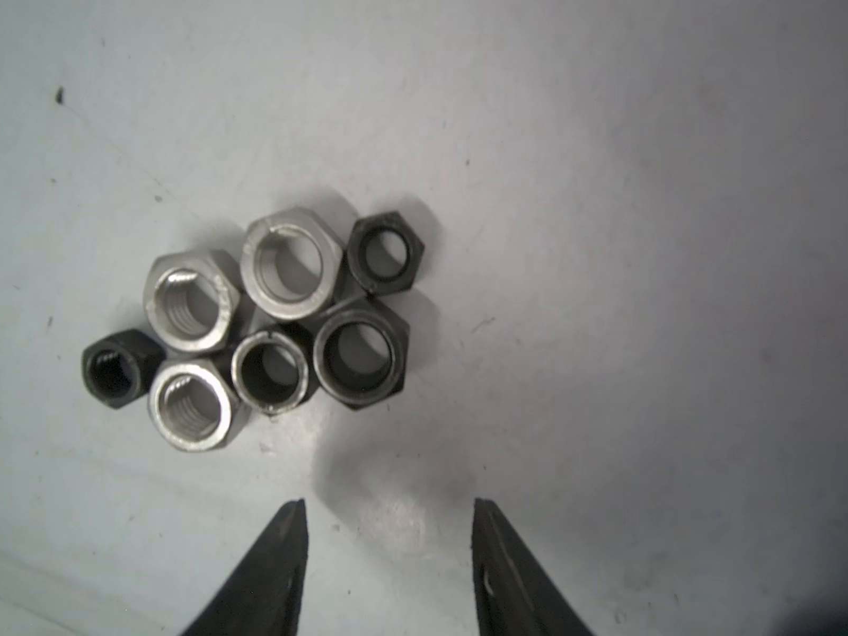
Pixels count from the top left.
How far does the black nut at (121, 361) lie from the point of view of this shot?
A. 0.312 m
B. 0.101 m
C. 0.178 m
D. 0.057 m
B. 0.101 m
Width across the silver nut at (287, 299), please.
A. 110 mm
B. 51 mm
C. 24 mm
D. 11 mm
C. 24 mm
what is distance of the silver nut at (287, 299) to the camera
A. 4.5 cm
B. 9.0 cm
B. 9.0 cm
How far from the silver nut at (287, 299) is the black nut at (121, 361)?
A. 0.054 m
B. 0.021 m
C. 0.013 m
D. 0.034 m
A. 0.054 m
